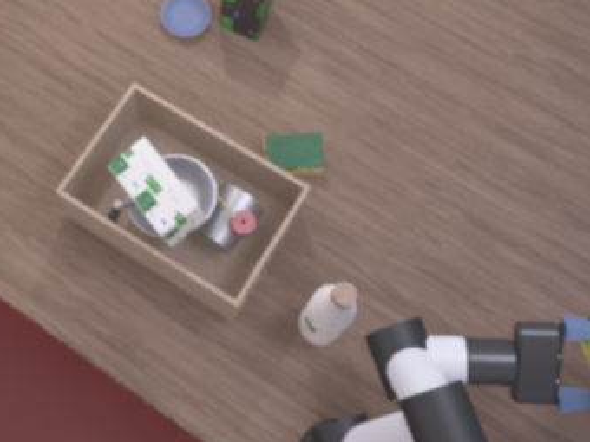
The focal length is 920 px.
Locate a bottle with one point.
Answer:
(328, 312)

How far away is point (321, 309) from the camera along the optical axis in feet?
4.03

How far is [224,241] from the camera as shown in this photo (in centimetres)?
134.0

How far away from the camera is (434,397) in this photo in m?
1.04

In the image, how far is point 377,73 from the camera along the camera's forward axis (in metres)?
1.51

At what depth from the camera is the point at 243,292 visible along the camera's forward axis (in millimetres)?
1268

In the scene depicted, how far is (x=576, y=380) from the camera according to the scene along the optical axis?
4.634 feet

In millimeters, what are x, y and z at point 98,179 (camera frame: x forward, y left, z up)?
(1406, 304, 63)

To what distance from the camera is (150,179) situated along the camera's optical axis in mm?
1242

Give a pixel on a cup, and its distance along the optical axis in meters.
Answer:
(221, 217), 1.341 meters

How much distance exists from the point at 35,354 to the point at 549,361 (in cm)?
119.7

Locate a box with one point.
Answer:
[157, 191]

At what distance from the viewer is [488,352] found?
1172 mm

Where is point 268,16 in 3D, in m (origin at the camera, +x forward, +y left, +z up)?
(1.498, 0.043, 0.336)
